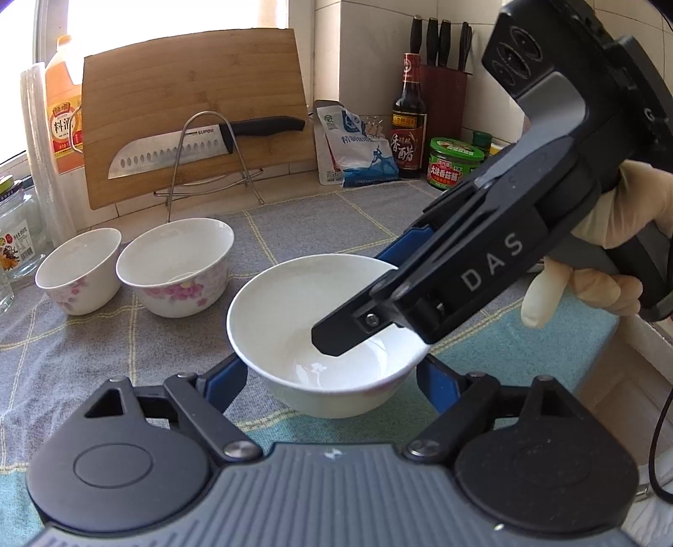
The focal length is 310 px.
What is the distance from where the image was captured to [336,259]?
0.657ft

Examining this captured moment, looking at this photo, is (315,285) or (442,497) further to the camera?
(315,285)

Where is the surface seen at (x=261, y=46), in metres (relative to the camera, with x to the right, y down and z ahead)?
(-0.114, -0.378, 0.389)

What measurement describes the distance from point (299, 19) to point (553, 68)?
626 mm

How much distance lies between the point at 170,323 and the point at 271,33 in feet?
1.540

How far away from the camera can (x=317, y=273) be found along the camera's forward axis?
0.201 metres

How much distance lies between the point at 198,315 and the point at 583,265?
280mm

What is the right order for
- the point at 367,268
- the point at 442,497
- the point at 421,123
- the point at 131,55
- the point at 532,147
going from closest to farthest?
the point at 442,497 → the point at 532,147 → the point at 367,268 → the point at 131,55 → the point at 421,123

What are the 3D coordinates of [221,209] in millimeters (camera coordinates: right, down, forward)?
(-166, -108, 436)

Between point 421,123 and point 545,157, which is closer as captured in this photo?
point 545,157

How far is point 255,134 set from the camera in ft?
1.338

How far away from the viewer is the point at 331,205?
44.7 cm

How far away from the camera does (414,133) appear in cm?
51.1

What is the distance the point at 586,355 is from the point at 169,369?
1.178 ft

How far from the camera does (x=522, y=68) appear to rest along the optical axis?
9.9cm

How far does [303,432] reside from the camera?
6.96 inches

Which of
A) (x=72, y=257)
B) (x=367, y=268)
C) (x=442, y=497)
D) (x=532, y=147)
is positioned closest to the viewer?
(x=442, y=497)

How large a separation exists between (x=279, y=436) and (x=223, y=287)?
0.140 metres

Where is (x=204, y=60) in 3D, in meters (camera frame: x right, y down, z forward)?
(-0.194, -0.335, 0.356)

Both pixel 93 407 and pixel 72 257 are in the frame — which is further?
pixel 72 257

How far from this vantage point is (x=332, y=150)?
506 mm

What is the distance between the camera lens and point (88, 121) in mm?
297

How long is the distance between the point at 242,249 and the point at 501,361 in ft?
0.940
